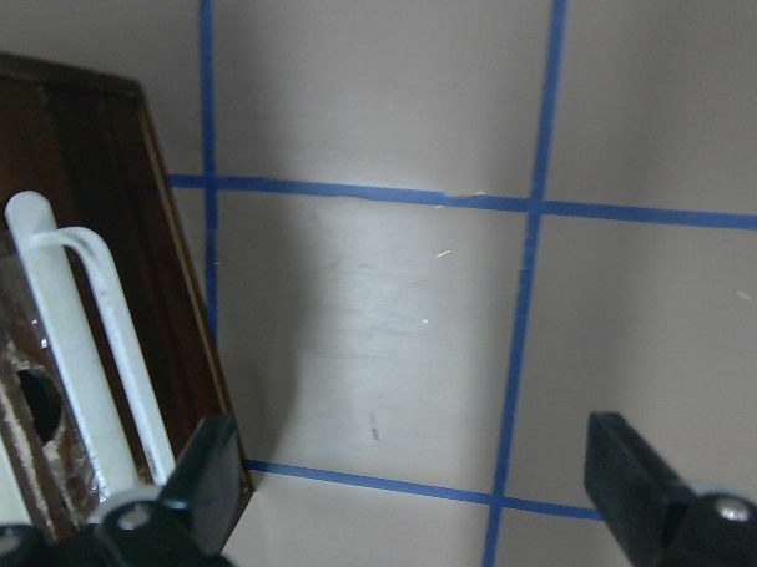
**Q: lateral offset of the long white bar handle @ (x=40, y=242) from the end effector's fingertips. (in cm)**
17.6 centimetres left

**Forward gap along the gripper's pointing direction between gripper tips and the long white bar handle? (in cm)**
13.3 centimetres

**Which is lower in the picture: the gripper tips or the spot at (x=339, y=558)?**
the spot at (x=339, y=558)

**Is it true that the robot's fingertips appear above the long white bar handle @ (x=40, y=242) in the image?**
no

